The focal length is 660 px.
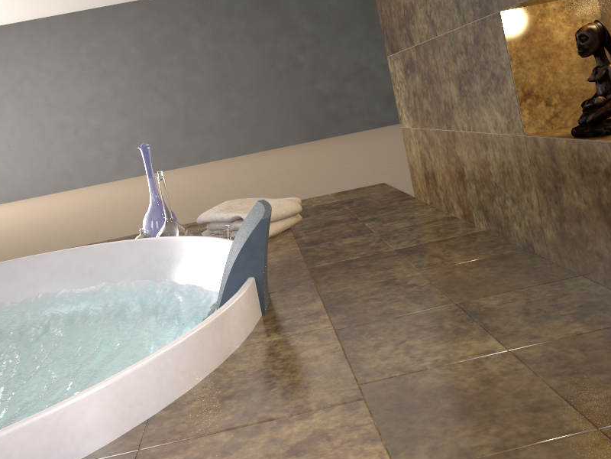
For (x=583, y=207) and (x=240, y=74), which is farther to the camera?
(x=240, y=74)

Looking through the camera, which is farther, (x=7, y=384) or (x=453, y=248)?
(x=453, y=248)

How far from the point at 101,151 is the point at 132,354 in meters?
8.31

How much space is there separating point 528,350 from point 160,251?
130 cm

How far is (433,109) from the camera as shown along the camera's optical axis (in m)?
2.66

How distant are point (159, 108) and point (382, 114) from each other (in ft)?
10.7

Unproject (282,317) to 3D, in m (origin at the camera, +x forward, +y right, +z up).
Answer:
(1.48, -0.05, -0.18)

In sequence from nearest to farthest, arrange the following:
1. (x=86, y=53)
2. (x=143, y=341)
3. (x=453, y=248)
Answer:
(x=143, y=341) → (x=453, y=248) → (x=86, y=53)

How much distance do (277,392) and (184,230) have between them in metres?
1.36

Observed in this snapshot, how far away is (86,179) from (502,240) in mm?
8135

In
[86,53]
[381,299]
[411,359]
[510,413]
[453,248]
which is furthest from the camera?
[86,53]

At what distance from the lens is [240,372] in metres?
1.23

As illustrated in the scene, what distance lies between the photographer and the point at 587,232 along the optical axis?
166cm

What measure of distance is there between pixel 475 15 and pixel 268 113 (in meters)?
7.66

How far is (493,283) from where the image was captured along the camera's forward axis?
183cm

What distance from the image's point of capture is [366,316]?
5.81 feet

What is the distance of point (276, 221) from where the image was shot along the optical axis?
96.2 inches

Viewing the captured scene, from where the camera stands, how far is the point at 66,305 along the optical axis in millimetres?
2159

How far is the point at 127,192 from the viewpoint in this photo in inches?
279

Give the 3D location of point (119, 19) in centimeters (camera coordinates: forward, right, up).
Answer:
(905, -268, 298)

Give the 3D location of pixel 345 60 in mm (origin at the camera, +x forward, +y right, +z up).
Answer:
(9455, 596, 2463)

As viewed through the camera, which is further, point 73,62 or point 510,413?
point 73,62

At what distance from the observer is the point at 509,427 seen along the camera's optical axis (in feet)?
3.72
